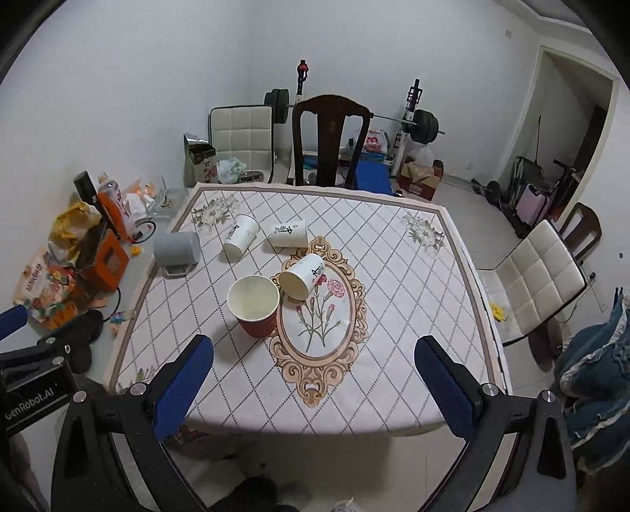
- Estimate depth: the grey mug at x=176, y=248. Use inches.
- Maybe 19.6 in.
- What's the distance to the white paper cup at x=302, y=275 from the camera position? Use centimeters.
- About 47.8 cm from the camera.
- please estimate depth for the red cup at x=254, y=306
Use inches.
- The red cup at x=254, y=306 sits about 15.7 in away.
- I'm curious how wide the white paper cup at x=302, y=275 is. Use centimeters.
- Around 6.1 cm, I'd say.
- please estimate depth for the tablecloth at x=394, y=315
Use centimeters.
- That's 51.2 cm.
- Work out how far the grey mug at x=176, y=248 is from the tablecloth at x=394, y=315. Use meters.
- That's roughly 0.518 m.
